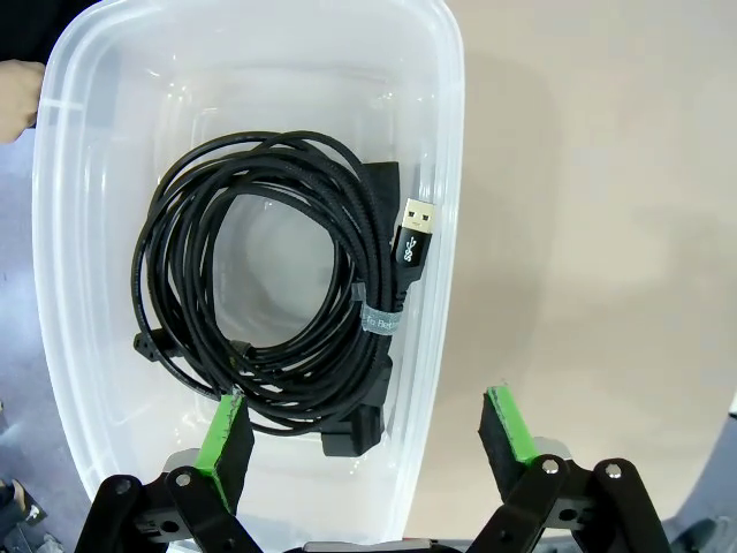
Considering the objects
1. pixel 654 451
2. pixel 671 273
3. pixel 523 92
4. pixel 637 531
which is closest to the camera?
pixel 637 531

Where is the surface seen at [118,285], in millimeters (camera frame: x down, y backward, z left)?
(1, -244, 166)

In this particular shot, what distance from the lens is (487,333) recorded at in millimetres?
293

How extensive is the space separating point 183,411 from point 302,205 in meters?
0.211

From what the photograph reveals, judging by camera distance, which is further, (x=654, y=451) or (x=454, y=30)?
(x=654, y=451)

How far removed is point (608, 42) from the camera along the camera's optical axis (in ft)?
0.773

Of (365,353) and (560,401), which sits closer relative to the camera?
(365,353)

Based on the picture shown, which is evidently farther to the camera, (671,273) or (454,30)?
(671,273)

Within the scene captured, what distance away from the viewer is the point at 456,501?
0.332m

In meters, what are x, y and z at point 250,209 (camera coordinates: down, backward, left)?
(-0.049, -0.268, 0.078)

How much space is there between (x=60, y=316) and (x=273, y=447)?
0.645 feet

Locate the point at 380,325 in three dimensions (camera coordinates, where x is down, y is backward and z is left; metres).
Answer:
(0.018, -0.181, -0.006)

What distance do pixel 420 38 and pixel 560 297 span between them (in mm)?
208

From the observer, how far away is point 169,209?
0.764 feet

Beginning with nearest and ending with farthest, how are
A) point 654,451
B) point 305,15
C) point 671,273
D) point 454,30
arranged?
1. point 454,30
2. point 305,15
3. point 671,273
4. point 654,451

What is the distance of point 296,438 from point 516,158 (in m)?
0.265

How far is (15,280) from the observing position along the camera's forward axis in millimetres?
1302

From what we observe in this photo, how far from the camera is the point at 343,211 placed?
0.609 feet

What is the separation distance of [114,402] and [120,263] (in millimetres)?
96

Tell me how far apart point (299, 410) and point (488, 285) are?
0.508 ft

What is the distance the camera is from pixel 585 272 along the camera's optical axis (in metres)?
0.278

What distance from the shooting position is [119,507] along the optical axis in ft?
0.251

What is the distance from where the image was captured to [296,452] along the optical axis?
0.318 meters
